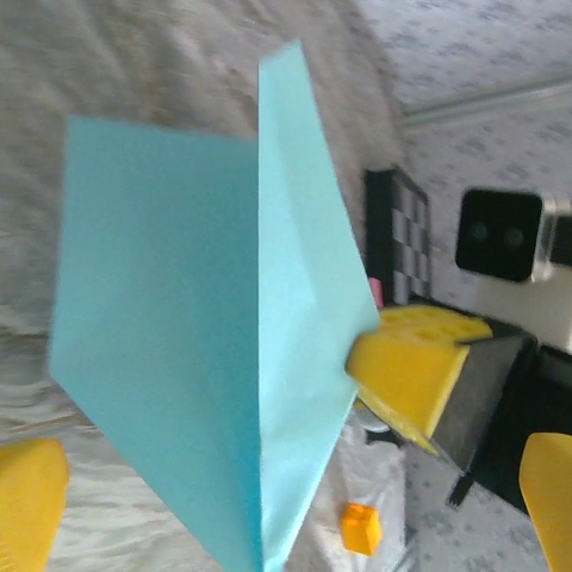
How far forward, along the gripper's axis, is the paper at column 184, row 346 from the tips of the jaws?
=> ~2.9 inches
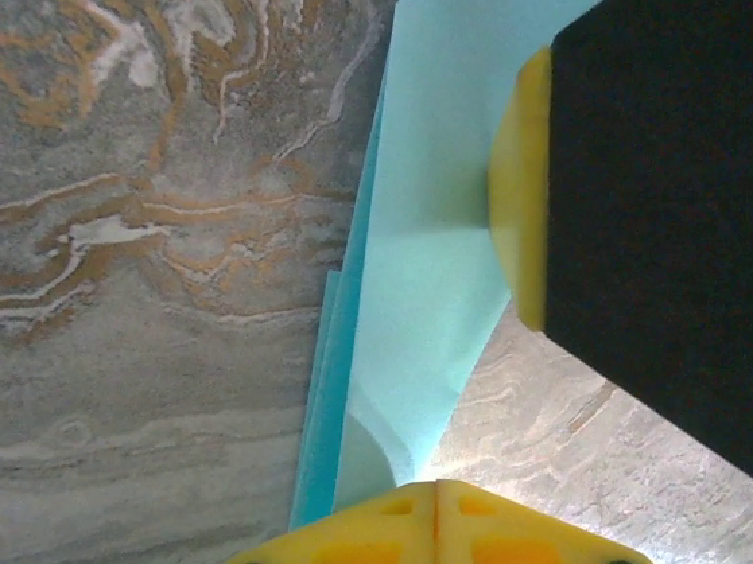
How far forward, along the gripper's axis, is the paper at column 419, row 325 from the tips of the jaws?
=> ~0.8 inches
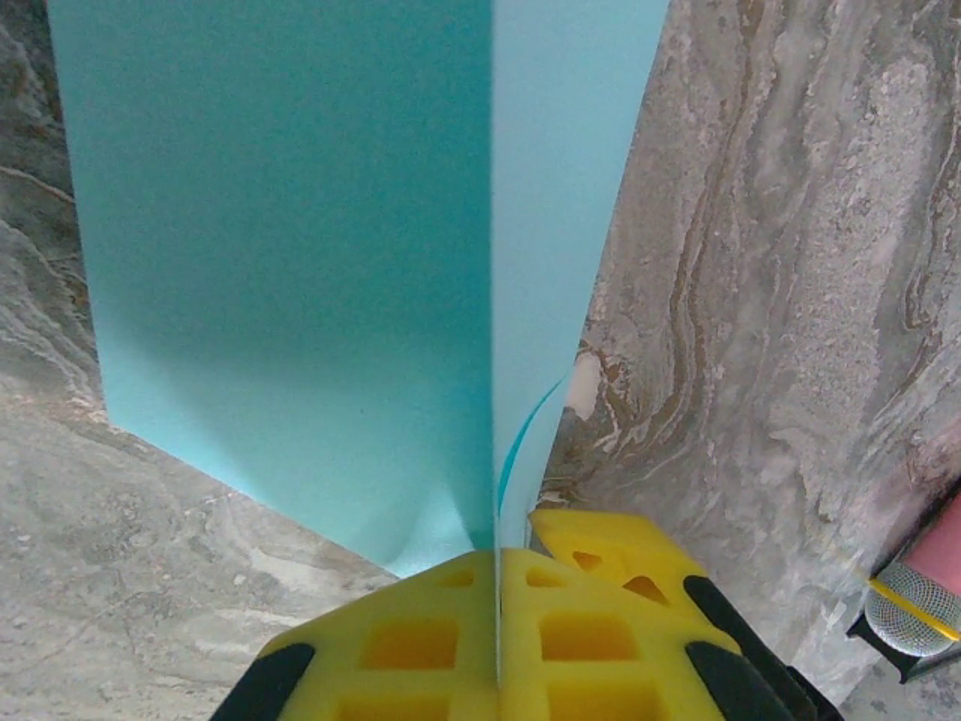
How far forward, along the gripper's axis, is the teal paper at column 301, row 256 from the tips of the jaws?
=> ~1.0 inches
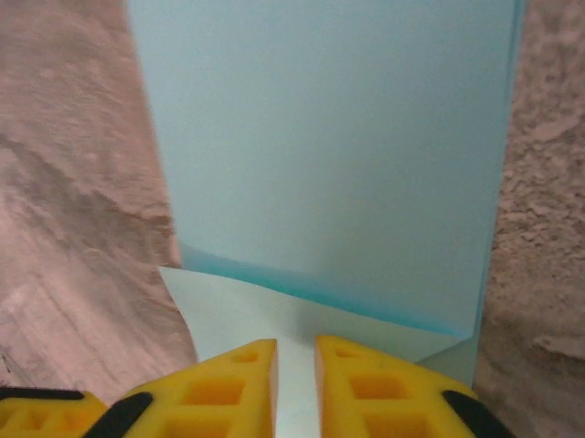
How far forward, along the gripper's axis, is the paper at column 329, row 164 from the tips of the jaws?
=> ~0.4 inches
